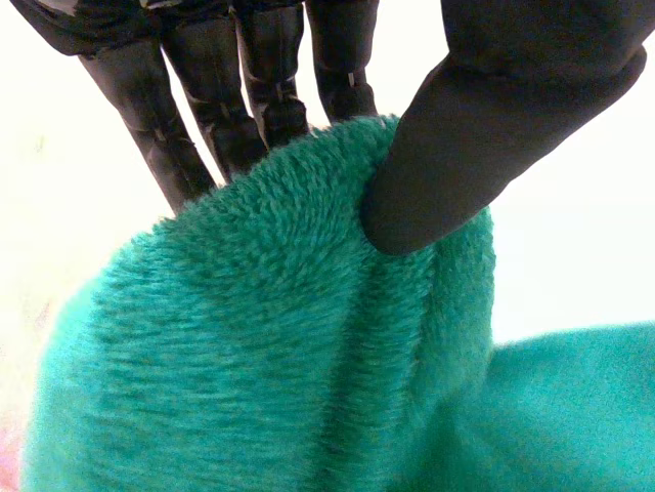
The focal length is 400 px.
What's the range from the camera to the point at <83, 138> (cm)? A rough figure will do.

That's 48 cm.

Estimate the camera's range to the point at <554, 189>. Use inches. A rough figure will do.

Maybe 15 in.

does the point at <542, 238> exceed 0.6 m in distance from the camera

no

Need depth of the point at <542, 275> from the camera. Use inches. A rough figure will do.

Around 12 in.

